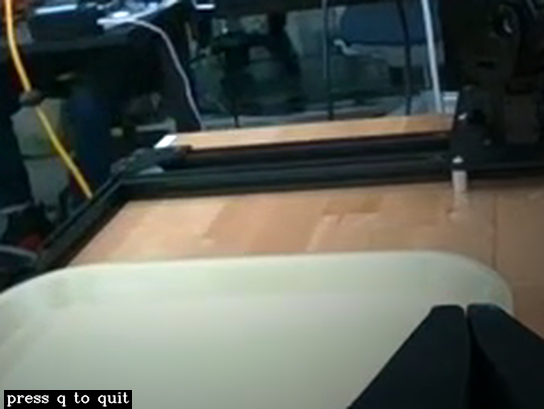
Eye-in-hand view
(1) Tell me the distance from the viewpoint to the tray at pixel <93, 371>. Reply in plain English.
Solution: The camera depth at the tray at pixel <93, 371> is 48.3 centimeters.
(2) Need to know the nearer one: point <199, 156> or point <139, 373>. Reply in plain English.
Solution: Of point <199, 156> and point <139, 373>, the lower depth value goes to point <139, 373>.
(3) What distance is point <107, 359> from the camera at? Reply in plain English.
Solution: From the viewpoint of this photo, point <107, 359> is 49.1 centimeters away.
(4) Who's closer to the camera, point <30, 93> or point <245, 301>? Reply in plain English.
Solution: Of point <30, 93> and point <245, 301>, the shallower in depth is point <245, 301>.
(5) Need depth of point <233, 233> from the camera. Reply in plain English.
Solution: As far as I can tell, point <233, 233> is 61.7 centimeters from the camera.
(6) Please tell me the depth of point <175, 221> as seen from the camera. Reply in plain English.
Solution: From where the picture was taken, point <175, 221> is about 65.4 centimeters away.
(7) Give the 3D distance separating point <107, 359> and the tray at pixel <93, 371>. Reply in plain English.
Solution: Straight-line distance, point <107, 359> to the tray at pixel <93, 371>: 1.2 centimeters.
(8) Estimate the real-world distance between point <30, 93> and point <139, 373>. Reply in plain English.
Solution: The distance of point <30, 93> from point <139, 373> is about 135.1 centimeters.
